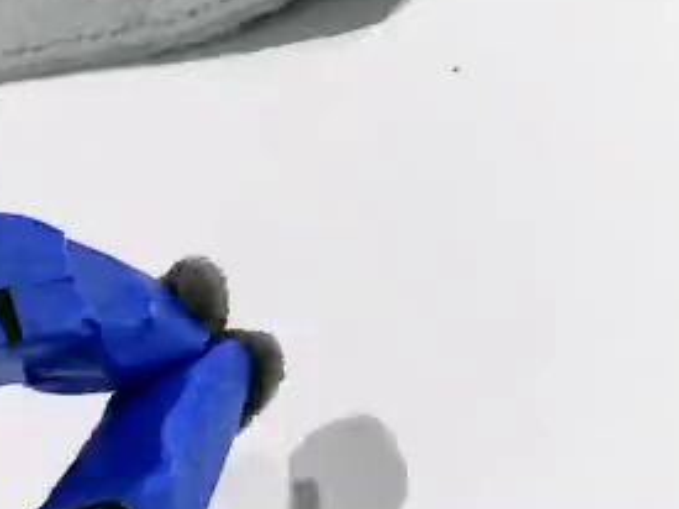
Operator: What depth would a depth sensor at the camera report for pixel x=302, y=50? Answer in a sentence.
Robot: The camera's distance to pixel x=302, y=50 comes out to 19.6 cm.
Operator: Pixel x=337, y=265 — depth? Answer in a sentence.
Robot: Measured from the camera, pixel x=337, y=265 is 17.3 cm away.
Operator: What depth does the camera see pixel x=467, y=408 at? Answer in a sentence.
Robot: The distance from the camera to pixel x=467, y=408 is 14.8 cm.
